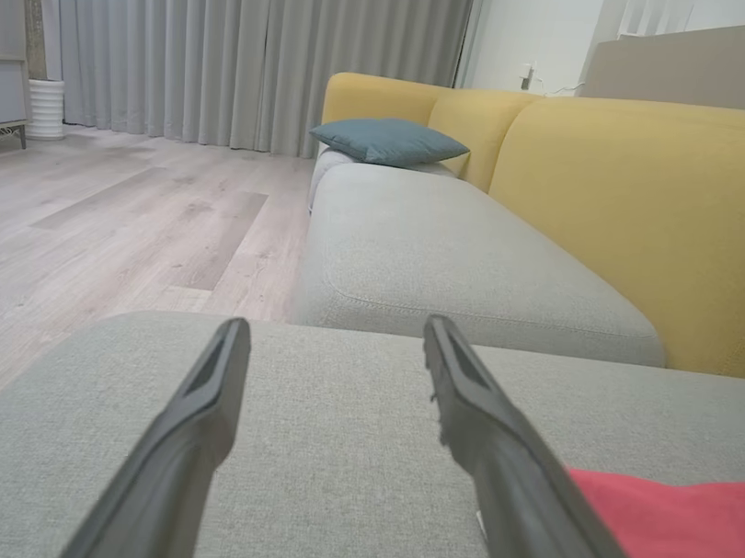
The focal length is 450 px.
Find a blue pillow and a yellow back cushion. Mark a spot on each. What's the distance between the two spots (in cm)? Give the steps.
Blue pillow: pixel (389, 142), depth ≈ 168.7 cm
Yellow back cushion: pixel (740, 213), depth ≈ 63.2 cm
Difference in the image plane ≈ 59.0 cm
Depth difference = 168.7 - 63.2 = 105.5 cm
Straight-line distance = sqrt(difference in the image plane^2 + depth difference^2) = sqrt(59.0^2 + 105.5^2) = 120.9 cm
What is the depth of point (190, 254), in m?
1.544
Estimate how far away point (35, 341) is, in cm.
97.8
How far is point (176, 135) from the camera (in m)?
3.669
